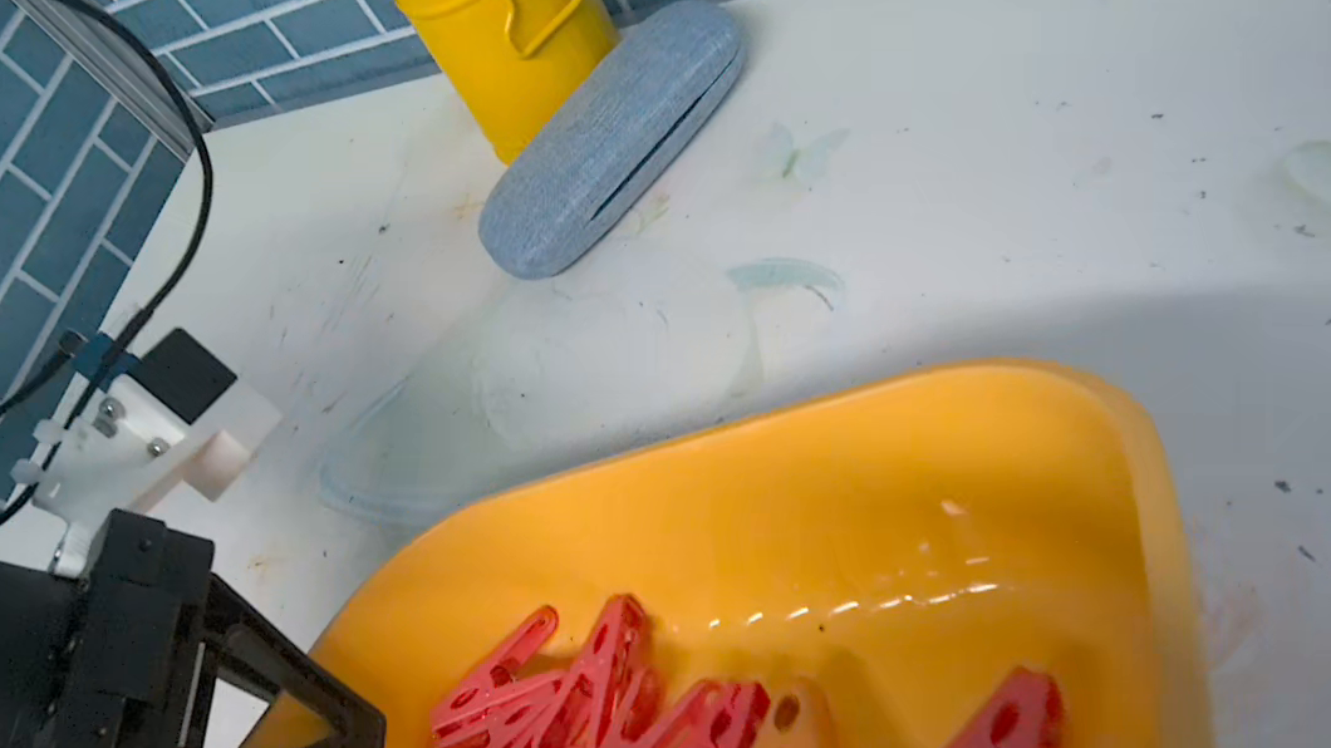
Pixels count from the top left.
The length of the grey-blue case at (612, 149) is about 6 inches.
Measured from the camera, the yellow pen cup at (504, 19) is 16 inches away.
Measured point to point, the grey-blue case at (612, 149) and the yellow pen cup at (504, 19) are 3 inches apart.
